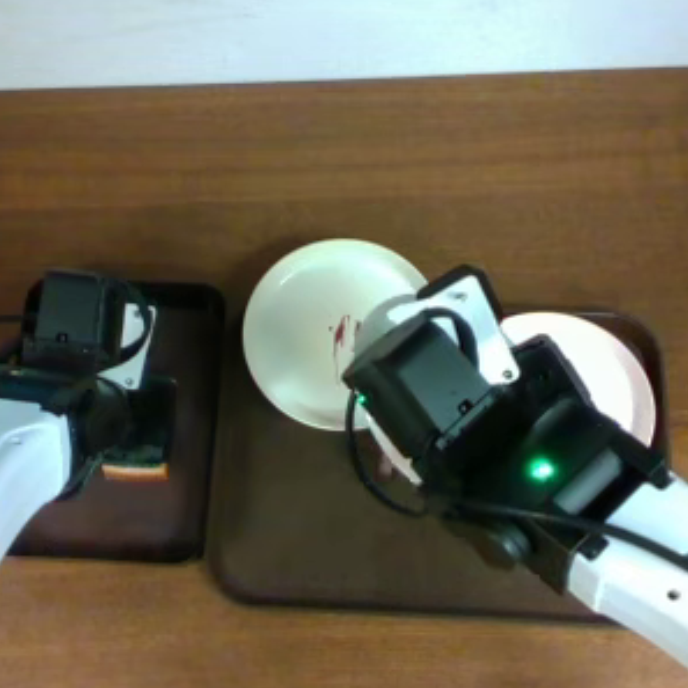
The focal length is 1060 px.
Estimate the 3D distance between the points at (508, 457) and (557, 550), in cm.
5.3
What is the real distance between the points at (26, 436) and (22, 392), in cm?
4.8
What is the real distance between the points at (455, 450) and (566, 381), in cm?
13.4
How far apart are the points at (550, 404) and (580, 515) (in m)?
0.177
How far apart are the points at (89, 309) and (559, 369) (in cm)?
30.7
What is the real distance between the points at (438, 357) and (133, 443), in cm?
35.1
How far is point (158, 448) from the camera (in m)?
0.820
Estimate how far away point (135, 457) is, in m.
0.821
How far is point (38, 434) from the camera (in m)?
0.600
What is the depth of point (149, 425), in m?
0.821
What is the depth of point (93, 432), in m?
0.664
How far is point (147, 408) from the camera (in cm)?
82.2
